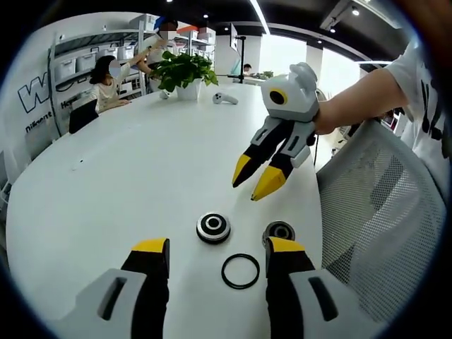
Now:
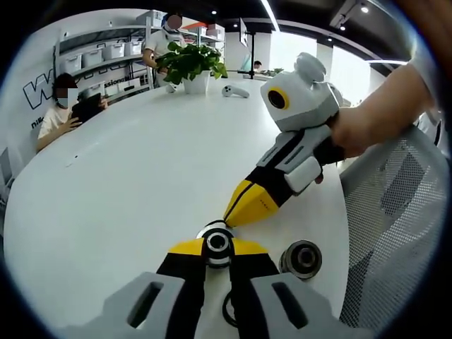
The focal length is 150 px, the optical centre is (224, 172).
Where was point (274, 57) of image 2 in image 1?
[263, 60]
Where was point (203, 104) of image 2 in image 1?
[196, 112]
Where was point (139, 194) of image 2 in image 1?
[148, 191]
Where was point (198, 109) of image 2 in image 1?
[192, 117]
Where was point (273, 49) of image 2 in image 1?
[263, 52]
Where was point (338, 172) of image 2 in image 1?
[316, 170]
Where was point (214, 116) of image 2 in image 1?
[206, 123]
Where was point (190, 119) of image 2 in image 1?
[185, 126]
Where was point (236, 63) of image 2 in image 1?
[227, 67]
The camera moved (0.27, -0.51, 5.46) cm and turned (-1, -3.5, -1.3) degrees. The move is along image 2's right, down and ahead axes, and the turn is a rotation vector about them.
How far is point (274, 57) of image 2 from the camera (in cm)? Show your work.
In image 1: (263, 60)
Lens distortion: too large to triangulate
Depth by eye ≈ 348.9 cm
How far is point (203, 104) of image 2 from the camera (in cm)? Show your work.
In image 1: (196, 112)
Lens distortion: too large to triangulate
Depth by eye ≈ 52.3 cm
